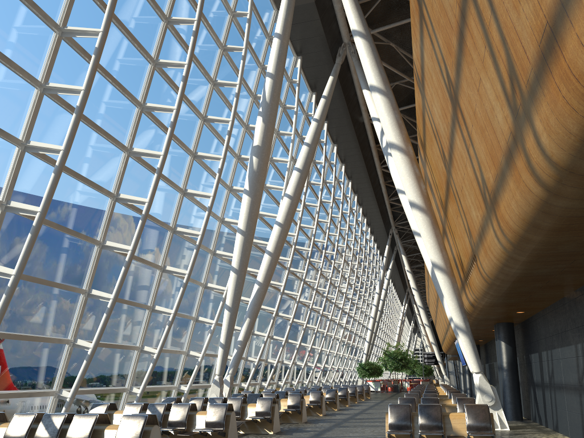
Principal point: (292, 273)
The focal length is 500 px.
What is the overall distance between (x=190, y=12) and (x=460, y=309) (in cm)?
1039

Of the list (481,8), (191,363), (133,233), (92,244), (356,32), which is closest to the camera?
(481,8)

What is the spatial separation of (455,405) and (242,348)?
6.97 metres

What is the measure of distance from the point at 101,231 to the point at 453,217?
789cm

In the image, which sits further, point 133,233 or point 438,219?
point 438,219

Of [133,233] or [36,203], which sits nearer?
[36,203]

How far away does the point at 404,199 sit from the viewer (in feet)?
54.6

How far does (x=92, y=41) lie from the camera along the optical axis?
996cm

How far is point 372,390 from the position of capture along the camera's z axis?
44.8 meters

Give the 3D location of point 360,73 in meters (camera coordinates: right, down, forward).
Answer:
(2.65, -7.71, 19.40)

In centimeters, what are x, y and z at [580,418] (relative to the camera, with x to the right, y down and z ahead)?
(590, 297, 1027)

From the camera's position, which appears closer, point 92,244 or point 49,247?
point 49,247

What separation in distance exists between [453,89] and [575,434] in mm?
7929

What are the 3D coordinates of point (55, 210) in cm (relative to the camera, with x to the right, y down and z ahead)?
(-465, -123, 986)

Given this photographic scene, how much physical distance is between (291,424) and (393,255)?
125ft

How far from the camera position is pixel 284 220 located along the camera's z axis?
17497mm

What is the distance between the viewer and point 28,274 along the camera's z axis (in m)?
9.53

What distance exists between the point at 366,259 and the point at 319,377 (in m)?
15.7

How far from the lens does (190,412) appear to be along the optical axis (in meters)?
10.2

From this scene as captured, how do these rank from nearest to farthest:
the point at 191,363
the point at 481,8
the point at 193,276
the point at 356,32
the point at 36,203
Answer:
the point at 481,8 → the point at 36,203 → the point at 356,32 → the point at 193,276 → the point at 191,363

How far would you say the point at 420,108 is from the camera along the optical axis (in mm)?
11046

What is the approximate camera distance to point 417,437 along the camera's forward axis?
9075mm

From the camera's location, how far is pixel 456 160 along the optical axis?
874 cm
